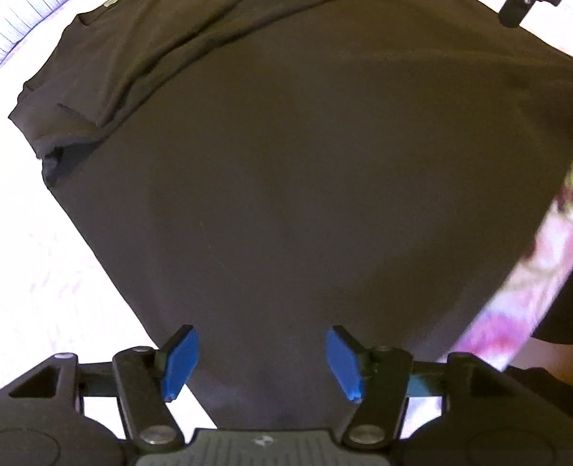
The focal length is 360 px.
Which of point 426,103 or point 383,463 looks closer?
point 383,463

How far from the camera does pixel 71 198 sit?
1.006 feet

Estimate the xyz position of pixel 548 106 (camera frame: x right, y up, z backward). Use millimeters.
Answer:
(244, 119, -244)

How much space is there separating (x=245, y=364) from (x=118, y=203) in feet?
0.591

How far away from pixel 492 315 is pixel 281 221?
6.62 inches

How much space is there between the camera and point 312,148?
0.268 meters

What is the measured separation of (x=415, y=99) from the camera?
268mm

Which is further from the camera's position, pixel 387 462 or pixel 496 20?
pixel 496 20

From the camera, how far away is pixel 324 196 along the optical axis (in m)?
0.252

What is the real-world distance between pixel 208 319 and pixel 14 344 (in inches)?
9.52

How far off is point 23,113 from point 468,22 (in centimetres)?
55.4

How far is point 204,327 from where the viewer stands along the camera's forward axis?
0.236 m

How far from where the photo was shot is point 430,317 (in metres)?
0.210

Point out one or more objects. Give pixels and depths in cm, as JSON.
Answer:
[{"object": "dark brown T-shirt", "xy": [307, 172], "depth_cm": 26.1}]

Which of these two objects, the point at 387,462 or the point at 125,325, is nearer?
the point at 387,462

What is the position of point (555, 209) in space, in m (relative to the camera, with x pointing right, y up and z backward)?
(0.223, 0.022, -0.229)

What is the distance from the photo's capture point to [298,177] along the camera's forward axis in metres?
0.261

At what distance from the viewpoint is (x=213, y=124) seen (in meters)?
0.295
